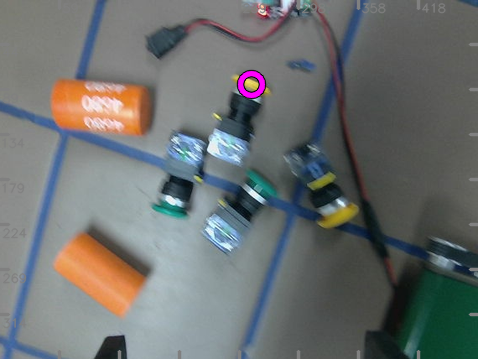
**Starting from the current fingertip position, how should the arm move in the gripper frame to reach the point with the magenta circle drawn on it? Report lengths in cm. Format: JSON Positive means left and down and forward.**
{"left_cm": -2.3, "down_cm": -14.4, "forward_cm": 22.3}

